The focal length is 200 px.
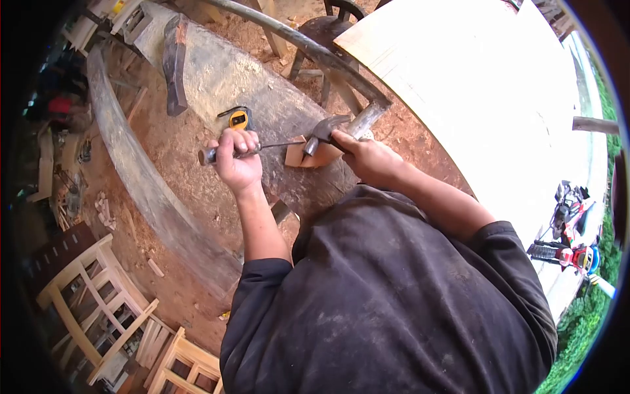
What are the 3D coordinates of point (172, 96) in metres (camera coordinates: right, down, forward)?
(-0.417, -0.290, 0.400)

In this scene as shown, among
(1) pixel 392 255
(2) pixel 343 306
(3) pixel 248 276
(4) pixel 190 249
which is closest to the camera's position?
(2) pixel 343 306

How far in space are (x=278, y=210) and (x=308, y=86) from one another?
3.329 feet

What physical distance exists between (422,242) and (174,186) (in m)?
1.69

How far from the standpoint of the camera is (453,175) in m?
1.30

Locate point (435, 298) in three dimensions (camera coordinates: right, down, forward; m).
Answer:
(0.122, 0.106, 0.169)

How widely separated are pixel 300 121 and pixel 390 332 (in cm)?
45.7

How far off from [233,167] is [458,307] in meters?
0.35

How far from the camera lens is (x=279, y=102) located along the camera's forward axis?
0.46 m

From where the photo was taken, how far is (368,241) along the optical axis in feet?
0.95

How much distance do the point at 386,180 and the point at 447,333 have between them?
0.27 meters

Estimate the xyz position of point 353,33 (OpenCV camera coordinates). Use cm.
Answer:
(9.4, -47.4, 43.0)

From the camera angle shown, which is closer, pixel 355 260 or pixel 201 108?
pixel 355 260

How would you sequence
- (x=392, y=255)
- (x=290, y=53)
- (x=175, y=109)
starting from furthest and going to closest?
(x=290, y=53)
(x=175, y=109)
(x=392, y=255)

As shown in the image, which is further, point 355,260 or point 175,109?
point 175,109

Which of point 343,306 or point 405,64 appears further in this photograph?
point 405,64

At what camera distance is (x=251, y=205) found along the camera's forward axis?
13.78 inches

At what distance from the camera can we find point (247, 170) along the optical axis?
320 millimetres

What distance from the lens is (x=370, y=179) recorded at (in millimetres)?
365

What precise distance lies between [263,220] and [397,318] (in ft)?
0.95

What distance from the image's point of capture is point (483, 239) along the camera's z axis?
239mm

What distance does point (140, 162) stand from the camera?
0.49 metres

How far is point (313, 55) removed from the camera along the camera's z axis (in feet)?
1.60
